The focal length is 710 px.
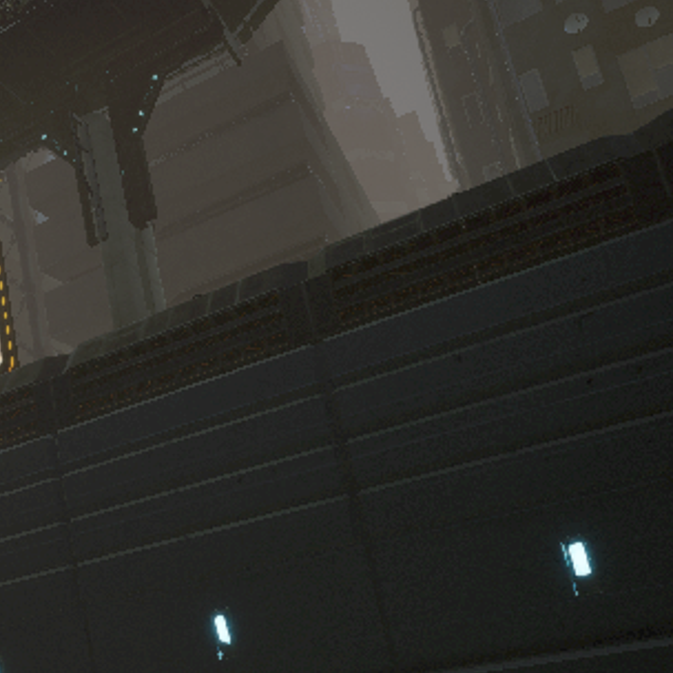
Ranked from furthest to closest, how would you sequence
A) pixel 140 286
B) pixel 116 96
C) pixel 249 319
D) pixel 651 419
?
1. pixel 116 96
2. pixel 140 286
3. pixel 249 319
4. pixel 651 419

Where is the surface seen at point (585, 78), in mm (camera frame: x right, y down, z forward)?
(7029, -7191, 23797)

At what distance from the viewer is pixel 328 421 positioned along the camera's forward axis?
12538mm

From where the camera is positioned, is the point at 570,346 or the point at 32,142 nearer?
the point at 570,346

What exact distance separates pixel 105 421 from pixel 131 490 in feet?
5.12

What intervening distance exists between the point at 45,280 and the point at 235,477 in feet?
97.3

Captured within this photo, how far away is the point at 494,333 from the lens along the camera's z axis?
12289 mm

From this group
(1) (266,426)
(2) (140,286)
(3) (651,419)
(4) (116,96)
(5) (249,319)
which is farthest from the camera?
(4) (116,96)

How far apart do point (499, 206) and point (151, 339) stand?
6.99 meters

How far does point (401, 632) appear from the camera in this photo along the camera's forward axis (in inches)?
447

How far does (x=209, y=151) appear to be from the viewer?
91.8ft

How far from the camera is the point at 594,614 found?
1074 cm

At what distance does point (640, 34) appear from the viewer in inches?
990

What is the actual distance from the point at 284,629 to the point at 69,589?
15.1 feet

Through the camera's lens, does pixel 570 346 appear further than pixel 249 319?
No

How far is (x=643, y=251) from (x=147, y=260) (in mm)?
12694

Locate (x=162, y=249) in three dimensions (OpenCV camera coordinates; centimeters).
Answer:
(-677, -317, 2750)

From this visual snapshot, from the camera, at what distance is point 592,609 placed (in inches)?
424

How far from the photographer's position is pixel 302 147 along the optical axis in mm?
27470

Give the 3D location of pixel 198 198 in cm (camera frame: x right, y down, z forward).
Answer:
(-554, -513, 2848)

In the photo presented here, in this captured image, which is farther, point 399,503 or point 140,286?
point 140,286

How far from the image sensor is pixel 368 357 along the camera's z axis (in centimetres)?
1263

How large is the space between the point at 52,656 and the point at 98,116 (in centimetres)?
1412
